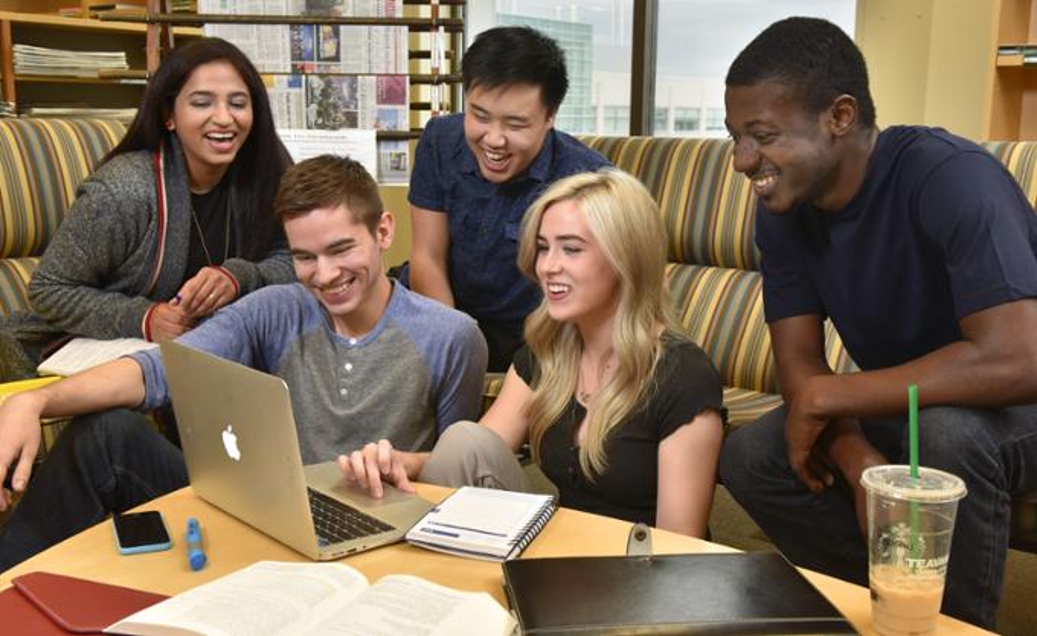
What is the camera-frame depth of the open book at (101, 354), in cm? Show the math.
Edge pixels: (38, 373), (143, 339)
Real span across the view ≈ 22.2 cm
Span in the image = √((143 - 38)² + (373 - 339)²) = 110 px
Focal length ≈ 1030 px
Depth = focal length · real span / span in the image = 1030 · 22.2 / 110 = 207.9 cm
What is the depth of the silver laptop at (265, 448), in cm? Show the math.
Edge pixels: (163, 343), (400, 541)
Real span across the view ≈ 39.1 cm
Span in the image = √((400 - 163)² + (541 - 343)²) = 309 px
Depth = focal length · real span / span in the image = 1030 · 39.1 / 309 = 130.3 cm
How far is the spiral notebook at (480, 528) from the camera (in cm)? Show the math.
Edge pixels: (405, 539), (555, 500)
Real span across the view ≈ 19.5 cm
Span in the image = √((555 - 405)² + (539 - 500)²) = 155 px
Depth = focal length · real span / span in the image = 1030 · 19.5 / 155 = 129.6 cm
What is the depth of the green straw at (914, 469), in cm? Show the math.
Edge pixels: (913, 384), (915, 554)
Real span across the view ≈ 17.2 cm
Span in the image = √((915 - 913)² + (554 - 384)²) = 170 px
Depth = focal length · real span / span in the image = 1030 · 17.2 / 170 = 104.2 cm
